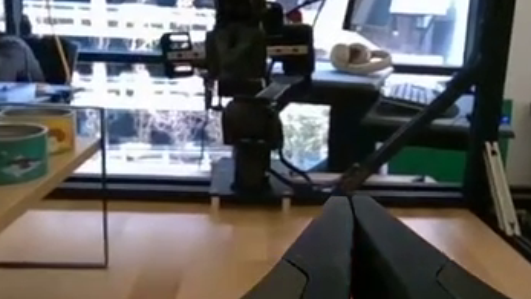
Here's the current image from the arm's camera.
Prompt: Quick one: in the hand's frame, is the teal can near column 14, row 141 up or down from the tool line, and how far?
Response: Down: 7.6 cm.

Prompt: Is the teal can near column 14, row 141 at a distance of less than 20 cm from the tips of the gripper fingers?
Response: No.

